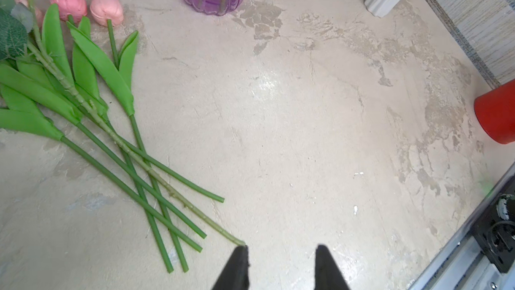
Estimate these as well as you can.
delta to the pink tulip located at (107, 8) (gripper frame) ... left by 212 mm; up by 55 mm; forward by 264 mm
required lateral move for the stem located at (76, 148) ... left
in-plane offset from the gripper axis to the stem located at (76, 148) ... left by 207 mm; down by 56 mm
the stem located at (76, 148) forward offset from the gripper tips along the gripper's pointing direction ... 151 mm
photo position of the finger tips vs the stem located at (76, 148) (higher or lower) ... lower
